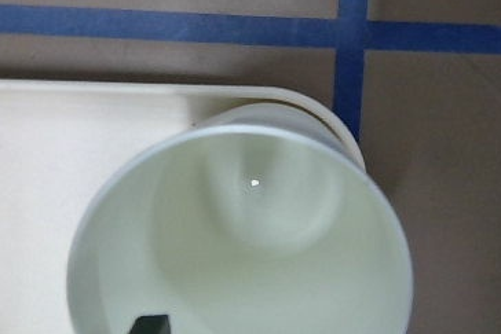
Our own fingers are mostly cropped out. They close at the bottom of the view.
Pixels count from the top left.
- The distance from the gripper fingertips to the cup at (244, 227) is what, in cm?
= 7.8
